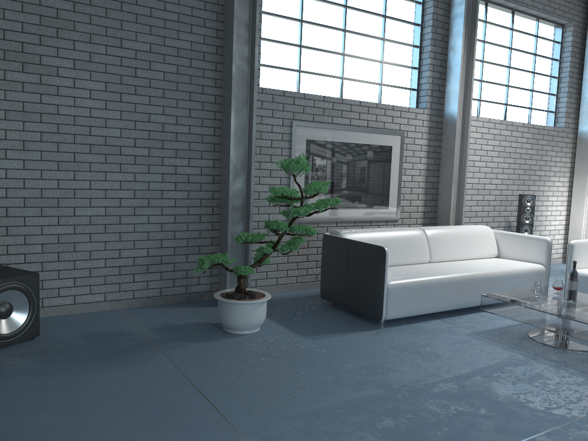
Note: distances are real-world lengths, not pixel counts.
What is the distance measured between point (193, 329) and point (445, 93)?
13.1ft

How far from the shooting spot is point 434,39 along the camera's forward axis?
5903 millimetres

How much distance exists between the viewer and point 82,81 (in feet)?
13.1

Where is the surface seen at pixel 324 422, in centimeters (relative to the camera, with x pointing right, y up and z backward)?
(15, -99, -251)

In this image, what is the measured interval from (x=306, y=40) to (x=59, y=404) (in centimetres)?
407

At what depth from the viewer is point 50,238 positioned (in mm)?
3994

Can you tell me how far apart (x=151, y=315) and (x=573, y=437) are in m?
3.06

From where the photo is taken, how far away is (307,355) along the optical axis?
11.2 ft

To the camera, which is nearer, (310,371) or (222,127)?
(310,371)

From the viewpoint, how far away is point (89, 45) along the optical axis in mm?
3999

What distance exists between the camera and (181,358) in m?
3.28

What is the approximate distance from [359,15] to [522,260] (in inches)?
125

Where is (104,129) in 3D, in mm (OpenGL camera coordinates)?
(-1532, 737, -4124)

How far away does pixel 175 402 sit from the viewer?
266 cm

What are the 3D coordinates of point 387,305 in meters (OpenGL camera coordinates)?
(0.75, -0.68, -4.07)

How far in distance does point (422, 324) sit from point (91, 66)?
3398 mm

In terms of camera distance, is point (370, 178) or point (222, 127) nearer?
point (222, 127)

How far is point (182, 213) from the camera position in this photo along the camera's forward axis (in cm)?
454

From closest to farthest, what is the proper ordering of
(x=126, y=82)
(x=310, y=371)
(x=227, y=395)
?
1. (x=227, y=395)
2. (x=310, y=371)
3. (x=126, y=82)

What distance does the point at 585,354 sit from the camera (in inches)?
144

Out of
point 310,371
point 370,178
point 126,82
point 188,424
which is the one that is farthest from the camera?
point 370,178

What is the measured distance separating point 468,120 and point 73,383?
16.2 feet

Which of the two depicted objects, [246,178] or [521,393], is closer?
[521,393]
